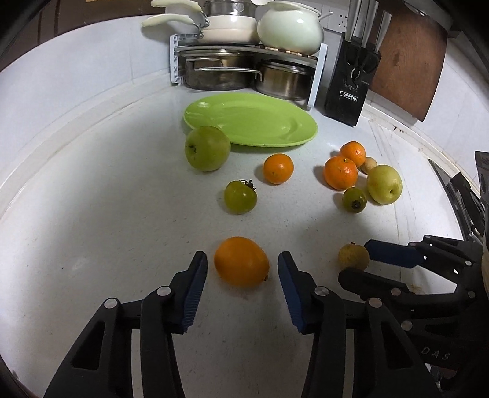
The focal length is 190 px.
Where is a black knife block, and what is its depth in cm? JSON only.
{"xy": [350, 91], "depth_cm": 30.9}
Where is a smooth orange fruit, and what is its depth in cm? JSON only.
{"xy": [241, 261], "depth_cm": 11.3}
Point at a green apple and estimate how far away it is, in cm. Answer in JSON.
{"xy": [207, 148], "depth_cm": 17.4}
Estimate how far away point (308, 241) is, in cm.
15.8
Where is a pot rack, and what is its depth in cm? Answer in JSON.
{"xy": [318, 76], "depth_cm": 29.6}
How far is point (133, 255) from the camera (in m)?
0.134
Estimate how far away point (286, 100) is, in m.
0.414
